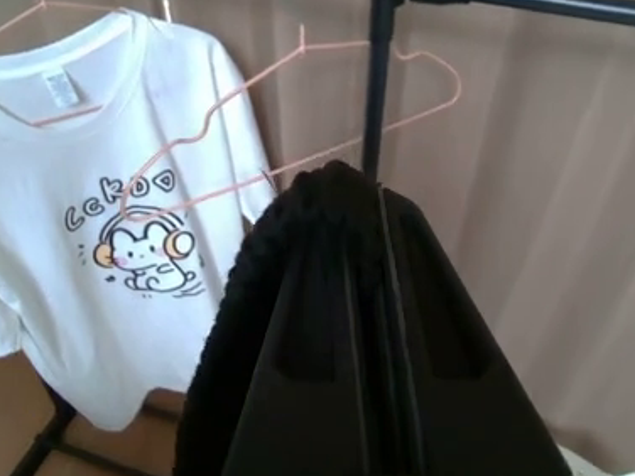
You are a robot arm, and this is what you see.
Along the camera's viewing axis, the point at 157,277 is 0.916 m out.
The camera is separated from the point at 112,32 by 0.664 m.
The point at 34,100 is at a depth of 0.655 m.
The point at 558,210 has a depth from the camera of 0.858 m.
